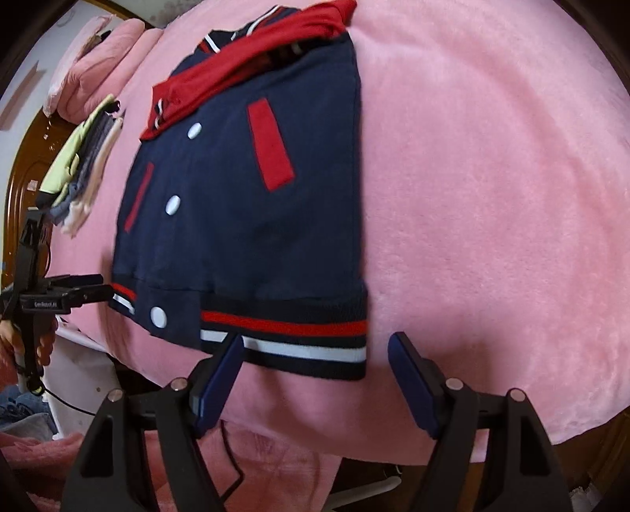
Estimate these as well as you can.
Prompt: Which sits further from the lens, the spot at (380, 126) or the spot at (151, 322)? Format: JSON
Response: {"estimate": "spot at (151, 322)"}

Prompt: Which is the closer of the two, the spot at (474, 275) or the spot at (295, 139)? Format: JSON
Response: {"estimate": "spot at (474, 275)"}

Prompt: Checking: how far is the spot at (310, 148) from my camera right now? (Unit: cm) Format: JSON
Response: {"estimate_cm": 11.8}

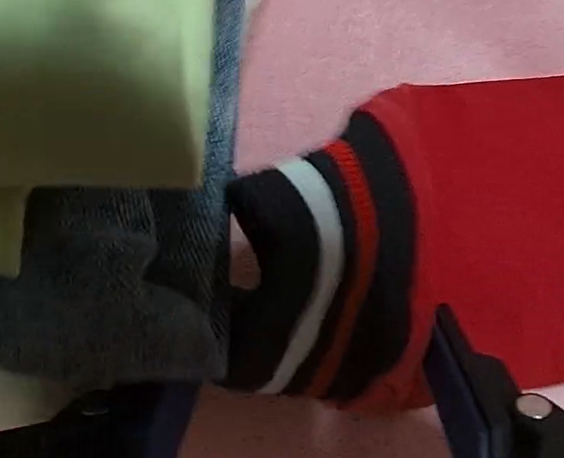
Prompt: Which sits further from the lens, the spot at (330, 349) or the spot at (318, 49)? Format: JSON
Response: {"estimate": "spot at (318, 49)"}

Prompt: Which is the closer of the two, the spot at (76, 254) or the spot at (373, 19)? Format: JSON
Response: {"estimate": "spot at (76, 254)"}

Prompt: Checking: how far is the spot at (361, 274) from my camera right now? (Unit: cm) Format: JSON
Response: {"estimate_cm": 8.9}

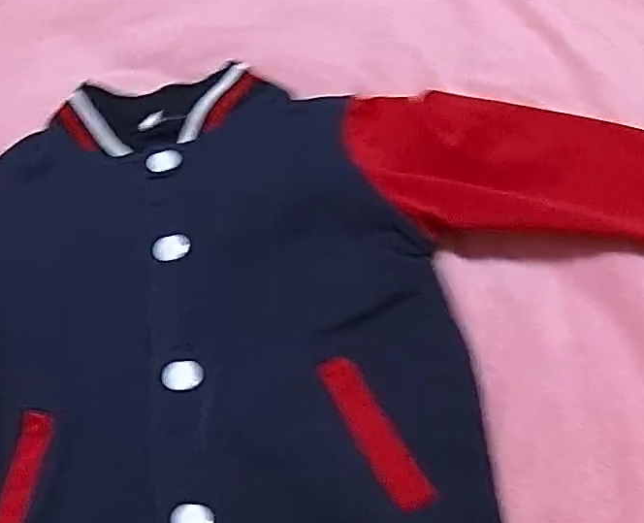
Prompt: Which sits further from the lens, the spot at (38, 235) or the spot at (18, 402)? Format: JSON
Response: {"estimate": "spot at (38, 235)"}

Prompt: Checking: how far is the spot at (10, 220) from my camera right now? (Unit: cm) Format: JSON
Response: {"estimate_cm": 35.7}

